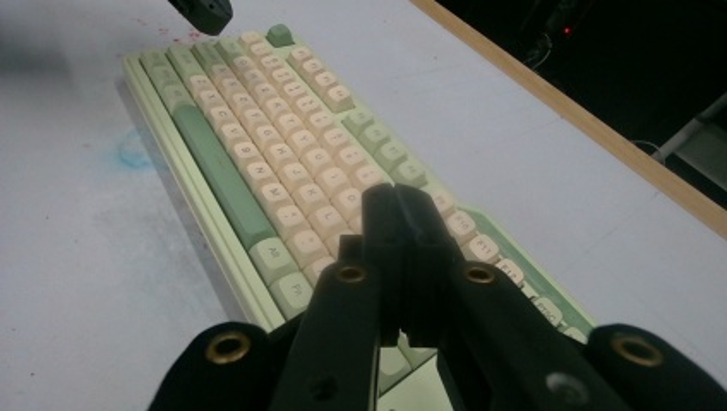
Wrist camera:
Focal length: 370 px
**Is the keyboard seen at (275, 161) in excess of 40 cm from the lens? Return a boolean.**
false

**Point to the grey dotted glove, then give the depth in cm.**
I can't see the grey dotted glove here.

